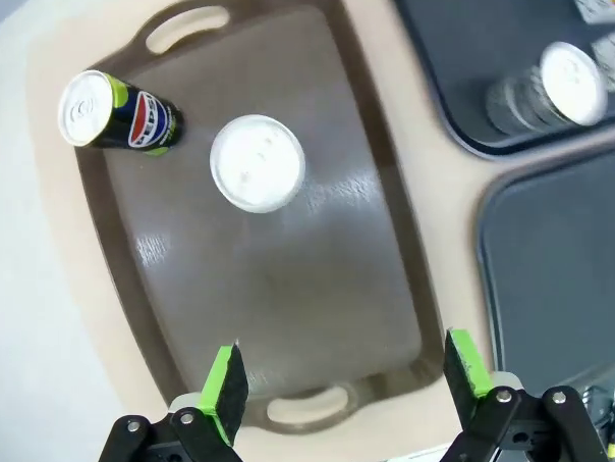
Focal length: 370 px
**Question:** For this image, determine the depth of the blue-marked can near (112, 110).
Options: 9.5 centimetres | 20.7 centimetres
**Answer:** 20.7 centimetres

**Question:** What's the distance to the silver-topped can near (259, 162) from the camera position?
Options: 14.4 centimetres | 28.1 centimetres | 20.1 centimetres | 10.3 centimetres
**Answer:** 20.1 centimetres

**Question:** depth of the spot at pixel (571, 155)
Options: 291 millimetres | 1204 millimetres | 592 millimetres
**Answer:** 291 millimetres

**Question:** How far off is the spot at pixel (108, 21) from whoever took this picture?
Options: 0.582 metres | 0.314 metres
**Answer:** 0.314 metres

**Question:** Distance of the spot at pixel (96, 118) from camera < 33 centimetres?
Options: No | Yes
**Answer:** Yes

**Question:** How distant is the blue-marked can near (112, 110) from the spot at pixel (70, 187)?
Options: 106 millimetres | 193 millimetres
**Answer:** 193 millimetres

